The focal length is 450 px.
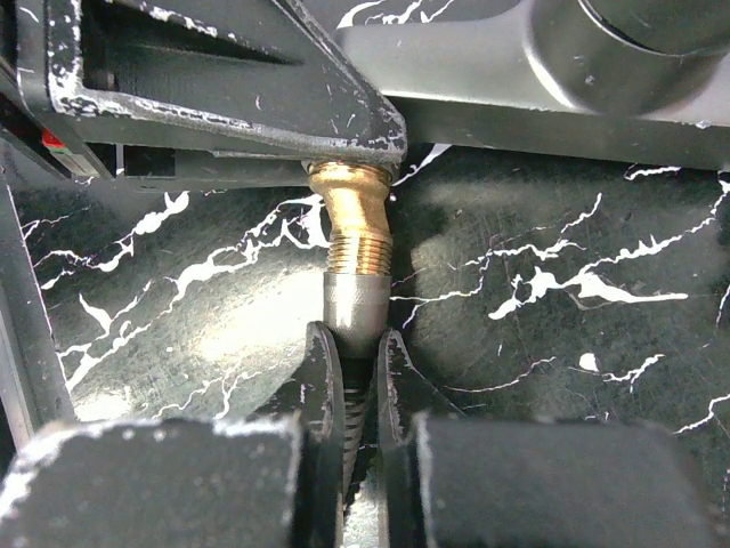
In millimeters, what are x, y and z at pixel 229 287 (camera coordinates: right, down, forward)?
(-57, 3, 184)

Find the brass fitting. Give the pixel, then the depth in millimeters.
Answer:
(356, 223), 131 millimeters

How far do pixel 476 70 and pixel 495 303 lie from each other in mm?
78

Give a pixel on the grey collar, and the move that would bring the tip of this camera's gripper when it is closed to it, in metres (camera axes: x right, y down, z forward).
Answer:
[351,311], offset (-0.003, -0.010, -0.017)

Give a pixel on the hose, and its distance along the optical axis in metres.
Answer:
(355, 388), 0.134 metres

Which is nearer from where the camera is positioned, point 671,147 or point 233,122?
point 233,122

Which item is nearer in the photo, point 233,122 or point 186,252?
point 233,122

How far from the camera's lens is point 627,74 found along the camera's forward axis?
109 mm

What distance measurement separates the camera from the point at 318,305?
175 millimetres

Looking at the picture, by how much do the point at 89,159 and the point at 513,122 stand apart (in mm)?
117

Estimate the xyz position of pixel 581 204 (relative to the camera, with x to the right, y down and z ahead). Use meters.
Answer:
(0.076, -0.027, 0.160)

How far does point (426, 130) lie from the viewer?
143mm

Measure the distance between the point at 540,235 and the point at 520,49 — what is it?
64 millimetres

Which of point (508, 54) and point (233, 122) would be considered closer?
point (233, 122)

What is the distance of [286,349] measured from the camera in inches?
6.89

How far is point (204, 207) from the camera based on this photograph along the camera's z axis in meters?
0.192

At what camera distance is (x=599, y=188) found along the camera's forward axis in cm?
15.9

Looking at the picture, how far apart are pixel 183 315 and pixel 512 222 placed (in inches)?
5.41

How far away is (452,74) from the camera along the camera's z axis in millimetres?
127

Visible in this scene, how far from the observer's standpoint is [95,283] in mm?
198
